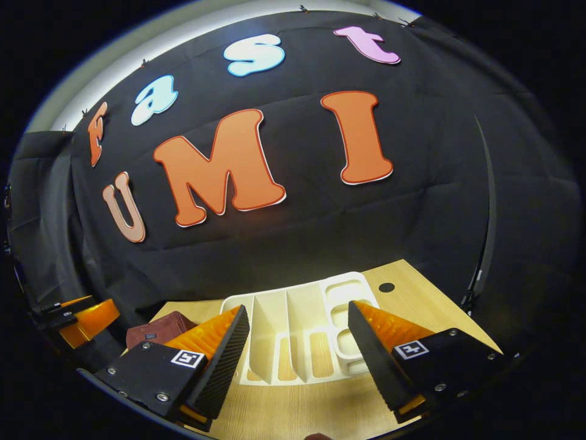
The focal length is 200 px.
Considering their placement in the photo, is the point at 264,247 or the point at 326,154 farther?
the point at 264,247

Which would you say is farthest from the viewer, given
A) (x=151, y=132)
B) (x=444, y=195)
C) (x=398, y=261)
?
(x=398, y=261)

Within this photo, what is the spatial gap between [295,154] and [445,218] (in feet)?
1.921

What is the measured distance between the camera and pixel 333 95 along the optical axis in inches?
17.03

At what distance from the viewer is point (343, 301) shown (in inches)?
13.85

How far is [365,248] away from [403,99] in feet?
1.914

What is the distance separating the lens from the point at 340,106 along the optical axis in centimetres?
44.3

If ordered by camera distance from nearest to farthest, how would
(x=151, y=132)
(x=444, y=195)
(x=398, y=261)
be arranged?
(x=151, y=132) < (x=444, y=195) < (x=398, y=261)

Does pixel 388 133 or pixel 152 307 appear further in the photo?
pixel 152 307

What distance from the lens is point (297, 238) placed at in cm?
60.0

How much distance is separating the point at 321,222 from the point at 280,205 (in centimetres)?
13.7

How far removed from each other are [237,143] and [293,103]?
0.649ft

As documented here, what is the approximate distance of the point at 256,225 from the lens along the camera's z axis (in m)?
0.577

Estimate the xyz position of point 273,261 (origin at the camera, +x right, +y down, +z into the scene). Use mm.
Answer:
(-64, 158, 634)

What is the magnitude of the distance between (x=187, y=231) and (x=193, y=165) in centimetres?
24.7

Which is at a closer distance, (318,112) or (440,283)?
(318,112)

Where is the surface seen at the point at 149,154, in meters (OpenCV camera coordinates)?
(-0.458, -0.244, 0.467)

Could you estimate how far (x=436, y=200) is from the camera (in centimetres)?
53.9

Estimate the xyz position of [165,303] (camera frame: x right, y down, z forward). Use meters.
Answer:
(-0.603, 0.443, 0.697)

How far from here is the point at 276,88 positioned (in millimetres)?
429

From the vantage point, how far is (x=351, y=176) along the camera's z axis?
20.49 inches

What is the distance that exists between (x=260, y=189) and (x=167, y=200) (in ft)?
1.023

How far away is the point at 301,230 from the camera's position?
58.9 centimetres
